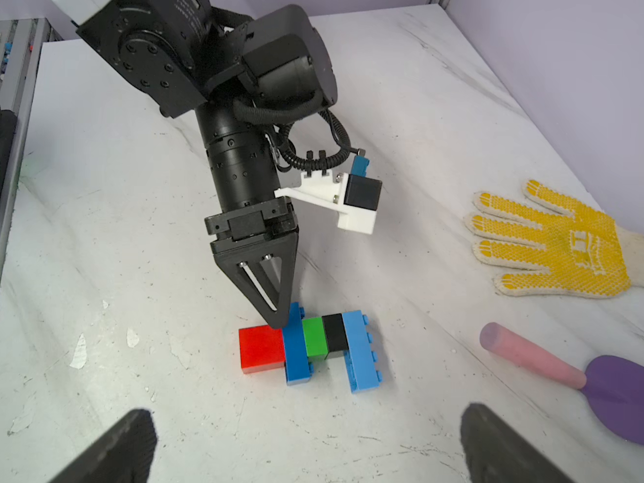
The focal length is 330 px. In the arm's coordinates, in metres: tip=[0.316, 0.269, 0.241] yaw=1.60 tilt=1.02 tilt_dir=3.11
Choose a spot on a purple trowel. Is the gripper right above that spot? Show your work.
Purple trowel: at (633, 397)
Going straight down, the gripper lands at: (281, 447)
Offset right in the image ~ 0.329 m
Offset up in the image ~ 0.040 m
Image right, in the arm's axes = (cos(yaw), sin(yaw)) = (cos(1.60), sin(1.60)) = (-0.029, 1.000)
Image up, in the arm's axes = (-sin(yaw), cos(yaw)) = (-1.000, -0.029)
Move = offset right * image right + offset up * image up = 0.329 * (-0.029, 1.000) + 0.040 * (-1.000, -0.029) = (-0.050, 0.328) m
Target = tip + move = (0.316, 0.269) + (-0.050, 0.328) = (0.266, 0.597) m
Distance to move = sqrt((-0.050)**2 + 0.328**2) = 0.332 m
Lined up (within 0.02 m)? 0.332 >= 0.02, so no
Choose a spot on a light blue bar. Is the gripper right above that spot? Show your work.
Light blue bar: at (362, 352)
Going straight down, the gripper lands at: (281, 447)
Offset right in the image ~ 0.068 m
Offset up in the image ~ 0.068 m
Image right, in the arm's axes = (cos(yaw), sin(yaw)) = (cos(1.60), sin(1.60)) = (-0.029, 1.000)
Image up, in the arm's axes = (-sin(yaw), cos(yaw)) = (-1.000, -0.029)
Move = offset right * image right + offset up * image up = 0.068 * (-0.029, 1.000) + 0.068 * (-1.000, -0.029) = (-0.070, 0.066) m
Target = tip + move = (0.316, 0.269) + (-0.070, 0.066) = (0.246, 0.335) m
Distance to move = sqrt((-0.070)**2 + 0.066**2) = 0.096 m
Lined up (within 0.02 m)? 0.096 >= 0.02, so no
